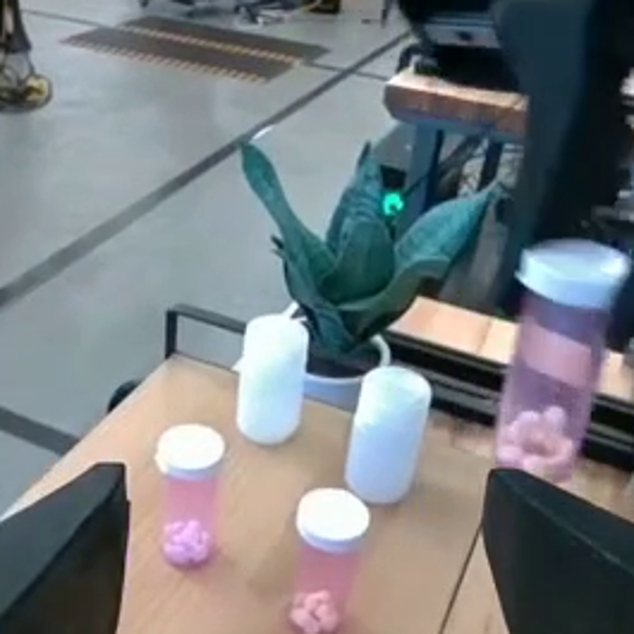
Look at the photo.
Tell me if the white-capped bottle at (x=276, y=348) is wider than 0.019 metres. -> yep
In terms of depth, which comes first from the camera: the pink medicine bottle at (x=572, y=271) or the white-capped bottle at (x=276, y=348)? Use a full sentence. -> Of the pink medicine bottle at (x=572, y=271) and the white-capped bottle at (x=276, y=348), the lower depth value goes to the pink medicine bottle.
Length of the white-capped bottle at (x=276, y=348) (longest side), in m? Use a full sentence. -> At full length, the white-capped bottle at (x=276, y=348) measures close to 0.066 metres.
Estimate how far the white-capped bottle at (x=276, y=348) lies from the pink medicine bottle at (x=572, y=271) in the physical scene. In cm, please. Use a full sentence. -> The distance separating the pink medicine bottle at (x=572, y=271) and the white-capped bottle at (x=276, y=348) is roughly 19.7 centimetres.
